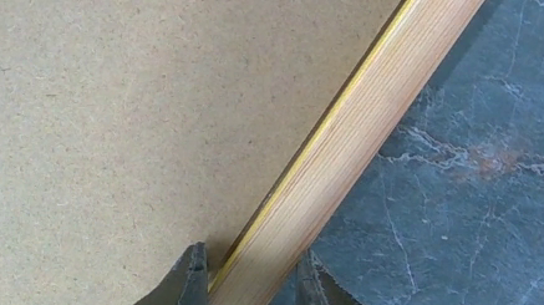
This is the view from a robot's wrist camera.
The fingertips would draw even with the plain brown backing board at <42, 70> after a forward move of 4.1 cm.
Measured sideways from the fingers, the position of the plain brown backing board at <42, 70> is 6.0 cm to the left.
